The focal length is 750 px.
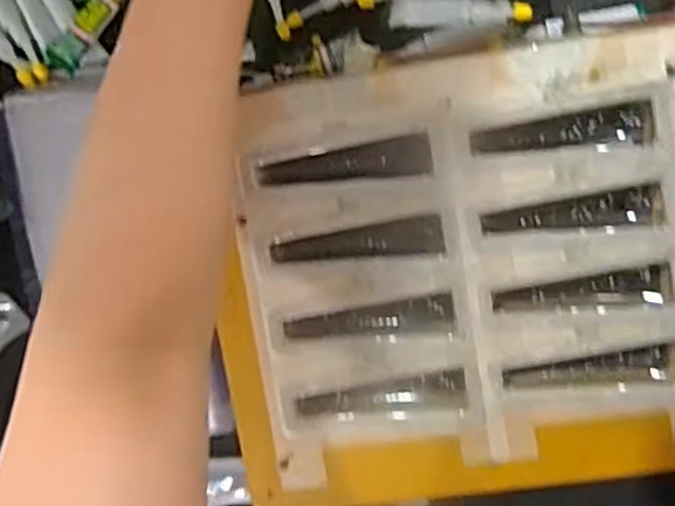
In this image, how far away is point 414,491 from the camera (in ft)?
1.323

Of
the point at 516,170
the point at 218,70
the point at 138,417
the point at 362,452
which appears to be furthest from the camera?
the point at 362,452

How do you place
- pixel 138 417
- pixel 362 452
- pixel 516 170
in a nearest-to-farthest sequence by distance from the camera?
pixel 138 417, pixel 516 170, pixel 362 452

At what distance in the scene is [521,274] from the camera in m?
0.370

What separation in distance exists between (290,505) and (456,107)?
0.751 ft

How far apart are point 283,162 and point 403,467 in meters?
0.172

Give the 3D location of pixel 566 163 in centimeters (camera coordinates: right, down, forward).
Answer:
(11.5, -4.5, 36.4)

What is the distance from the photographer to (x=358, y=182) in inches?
15.21

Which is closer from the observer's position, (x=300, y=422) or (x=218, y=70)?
(x=218, y=70)

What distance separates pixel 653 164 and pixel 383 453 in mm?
204

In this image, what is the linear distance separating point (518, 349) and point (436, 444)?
67 millimetres

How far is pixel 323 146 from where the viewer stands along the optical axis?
38.7cm

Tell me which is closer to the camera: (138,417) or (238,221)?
(138,417)

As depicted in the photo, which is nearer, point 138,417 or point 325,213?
point 138,417

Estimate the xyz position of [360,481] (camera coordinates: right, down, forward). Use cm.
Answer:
(1.4, 12.1, 40.6)

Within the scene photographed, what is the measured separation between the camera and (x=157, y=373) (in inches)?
11.68

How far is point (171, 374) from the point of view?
30.1cm

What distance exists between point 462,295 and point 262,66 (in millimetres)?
162

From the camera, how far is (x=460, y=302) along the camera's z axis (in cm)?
38.2

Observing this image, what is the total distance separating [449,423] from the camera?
39.3 cm

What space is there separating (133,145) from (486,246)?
0.172 m

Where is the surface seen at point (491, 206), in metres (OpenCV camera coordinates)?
(0.078, -0.023, 0.371)

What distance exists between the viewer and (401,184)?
0.381 metres
